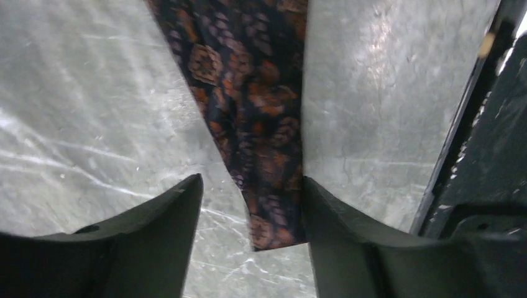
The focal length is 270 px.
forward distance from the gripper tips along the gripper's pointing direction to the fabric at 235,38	3.6 cm
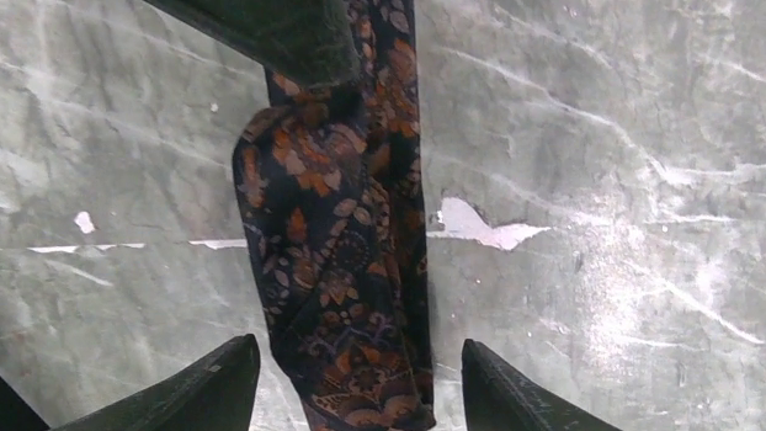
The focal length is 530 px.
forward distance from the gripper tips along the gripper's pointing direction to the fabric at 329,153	3.8 cm
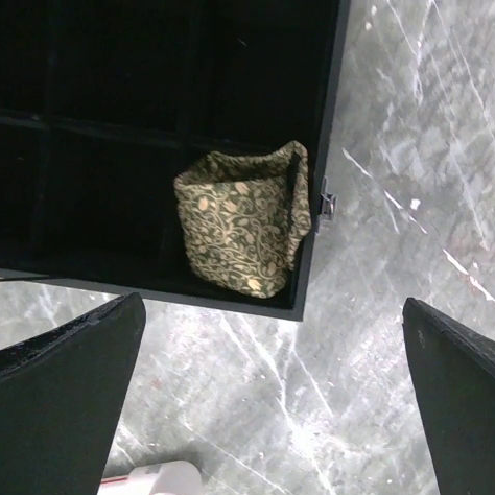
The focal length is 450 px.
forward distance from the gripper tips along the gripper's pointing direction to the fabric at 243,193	9.1 cm
